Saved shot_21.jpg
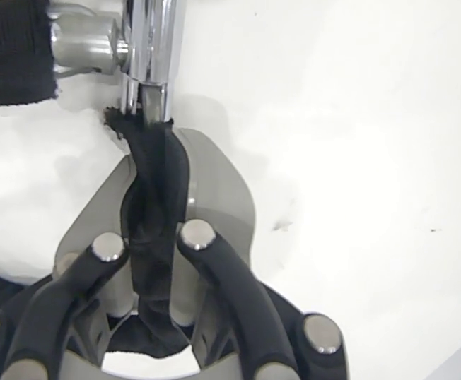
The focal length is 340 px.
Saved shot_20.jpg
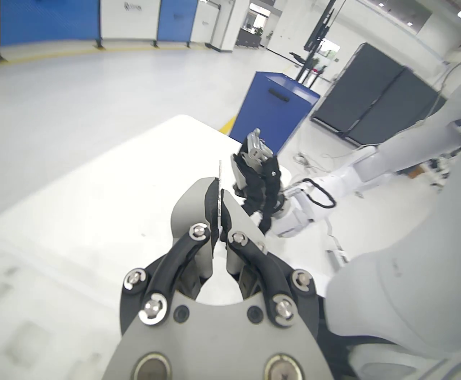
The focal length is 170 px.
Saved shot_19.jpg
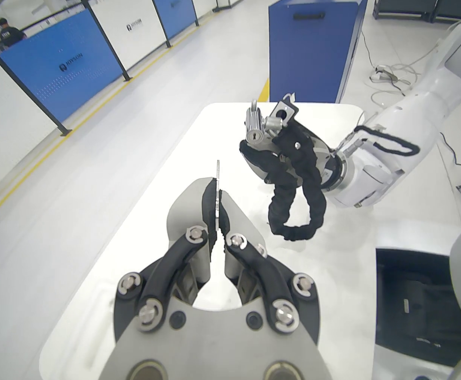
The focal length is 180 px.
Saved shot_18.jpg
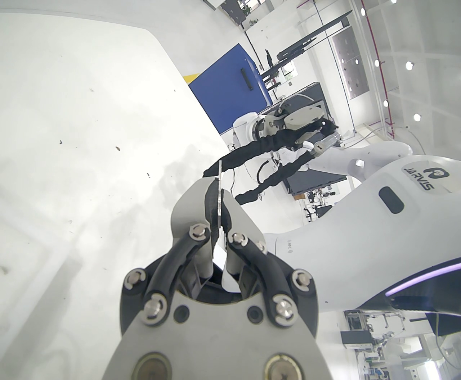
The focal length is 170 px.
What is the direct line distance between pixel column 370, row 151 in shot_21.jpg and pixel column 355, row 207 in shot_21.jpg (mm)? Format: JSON {"answer_mm": 32}
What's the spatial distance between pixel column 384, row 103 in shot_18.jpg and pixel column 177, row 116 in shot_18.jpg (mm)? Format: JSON {"answer_mm": 6616}
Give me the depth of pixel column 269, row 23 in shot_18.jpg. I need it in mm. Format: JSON {"answer_mm": 4673}
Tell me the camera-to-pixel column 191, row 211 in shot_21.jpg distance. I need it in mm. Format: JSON {"answer_mm": 93}
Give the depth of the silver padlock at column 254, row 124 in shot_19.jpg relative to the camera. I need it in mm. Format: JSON {"answer_mm": 198}
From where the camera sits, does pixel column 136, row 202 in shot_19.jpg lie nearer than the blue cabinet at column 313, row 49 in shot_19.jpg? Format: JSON {"answer": false}
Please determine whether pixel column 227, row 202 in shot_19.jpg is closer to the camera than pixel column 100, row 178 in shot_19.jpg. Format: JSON {"answer": true}
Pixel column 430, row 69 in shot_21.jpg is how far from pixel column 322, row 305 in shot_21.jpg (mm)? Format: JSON {"answer_mm": 145}
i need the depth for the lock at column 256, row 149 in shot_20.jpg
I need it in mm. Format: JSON {"answer_mm": 247}
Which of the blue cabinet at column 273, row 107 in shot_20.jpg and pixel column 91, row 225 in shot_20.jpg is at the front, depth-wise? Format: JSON {"answer": "pixel column 91, row 225 in shot_20.jpg"}
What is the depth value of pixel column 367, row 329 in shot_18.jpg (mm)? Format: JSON {"answer_mm": 4033}
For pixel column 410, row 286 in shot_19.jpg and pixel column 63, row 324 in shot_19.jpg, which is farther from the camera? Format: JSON {"answer": "pixel column 410, row 286 in shot_19.jpg"}
